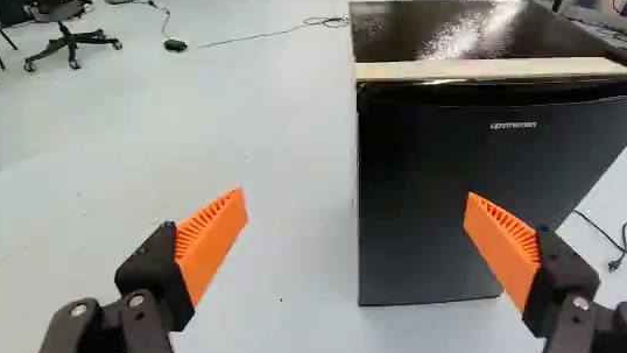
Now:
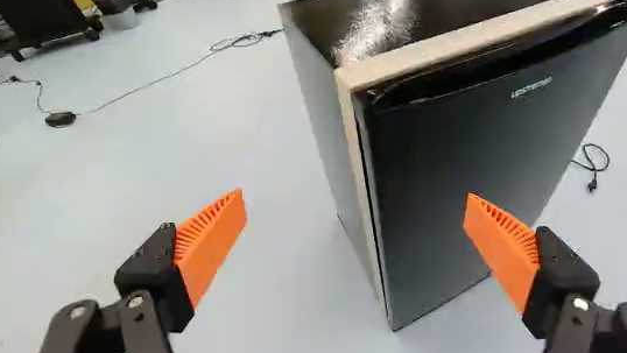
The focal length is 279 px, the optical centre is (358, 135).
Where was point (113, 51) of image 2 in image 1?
[230, 3]
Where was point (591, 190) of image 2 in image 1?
[611, 268]
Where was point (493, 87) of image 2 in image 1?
[475, 114]
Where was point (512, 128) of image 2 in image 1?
[494, 157]
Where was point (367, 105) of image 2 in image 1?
[364, 94]
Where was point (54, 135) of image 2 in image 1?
[165, 58]
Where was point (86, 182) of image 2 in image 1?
[177, 100]
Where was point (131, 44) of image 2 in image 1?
[244, 0]
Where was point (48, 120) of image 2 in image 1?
[166, 44]
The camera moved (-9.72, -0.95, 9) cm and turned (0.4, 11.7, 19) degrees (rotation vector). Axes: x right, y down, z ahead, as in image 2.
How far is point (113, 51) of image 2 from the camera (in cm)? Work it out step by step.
In image 1: (230, 3)
Lens distortion: small
Corrected for the turn = (230, 3) rotated by (-0.4, -11.7, -19) degrees = (111, 52)
Disparity in x = 111 - 113 = -2 px, too small to triangulate
Depth by eye ≈ 286.5 cm
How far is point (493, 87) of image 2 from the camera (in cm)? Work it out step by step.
In image 1: (475, 114)
Lens distortion: small
Corrected for the turn = (475, 114) rotated by (-0.4, -11.7, -19) degrees = (402, 91)
Disparity in x = 402 - 493 = -91 px
Pixels from centre = 402 - 358 = 44 px
Depth = (focal length · move right - pixels from centre · move ahead) / disparity = (279 · (-9.72) - 44 · 9) / (-91) = (-2711.88 - 396) / (-91) = -3107.88 / (-91) = 34.2 cm
